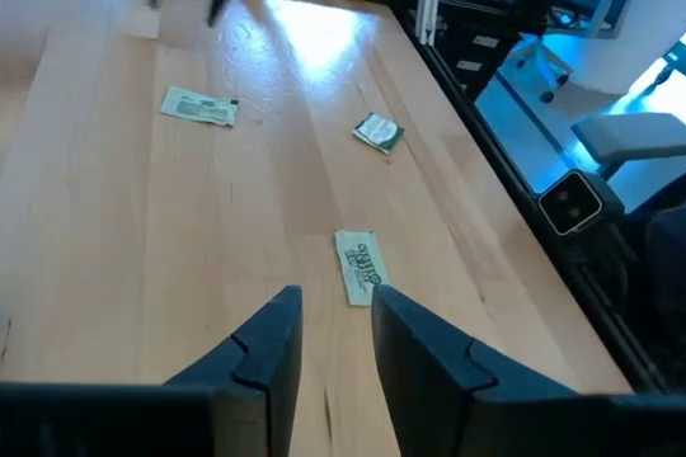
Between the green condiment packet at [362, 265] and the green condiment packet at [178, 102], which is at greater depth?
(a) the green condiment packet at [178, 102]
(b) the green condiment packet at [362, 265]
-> a
